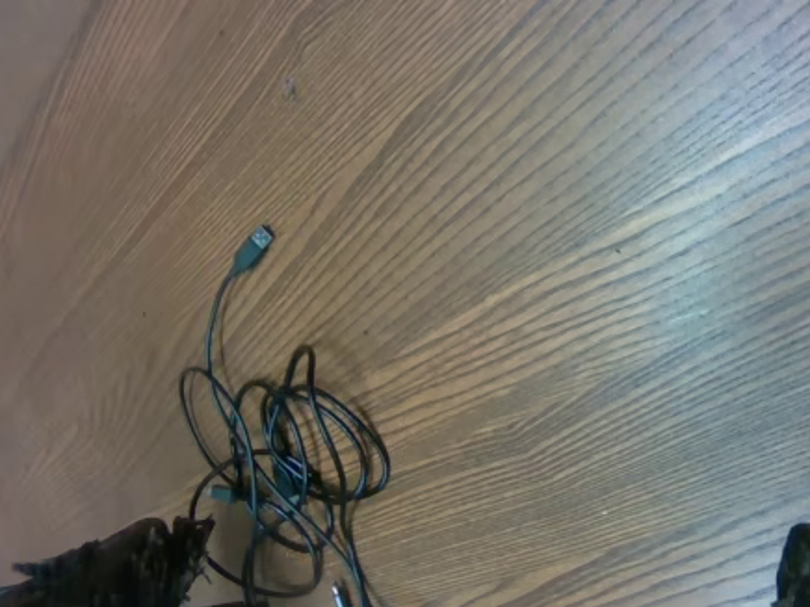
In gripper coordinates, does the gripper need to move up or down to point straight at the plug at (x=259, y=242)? down
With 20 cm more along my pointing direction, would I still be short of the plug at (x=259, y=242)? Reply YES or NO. YES
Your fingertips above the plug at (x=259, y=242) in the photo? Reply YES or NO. NO
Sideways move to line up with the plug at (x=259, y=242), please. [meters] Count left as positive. 0.170
